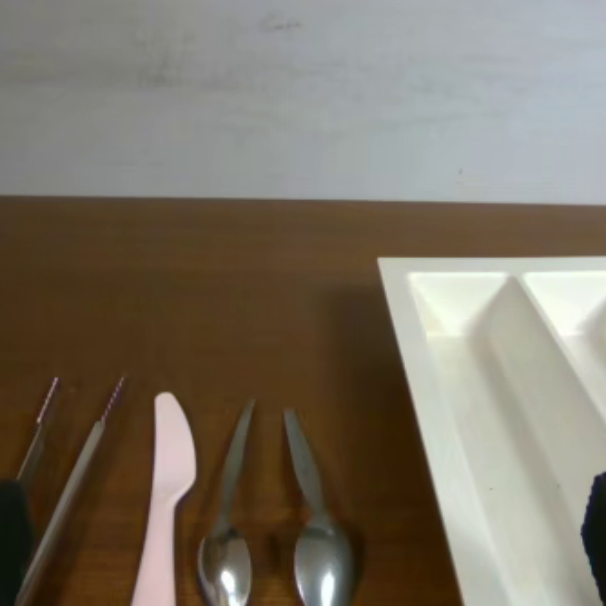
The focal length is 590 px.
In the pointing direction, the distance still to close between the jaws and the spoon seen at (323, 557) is 11 centimeters.
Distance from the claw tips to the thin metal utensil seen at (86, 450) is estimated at 26 centimeters.
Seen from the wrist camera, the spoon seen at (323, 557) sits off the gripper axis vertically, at 14 centimeters down.
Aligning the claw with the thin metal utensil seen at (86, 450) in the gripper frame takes 12 centimeters left and 14 centimeters down.
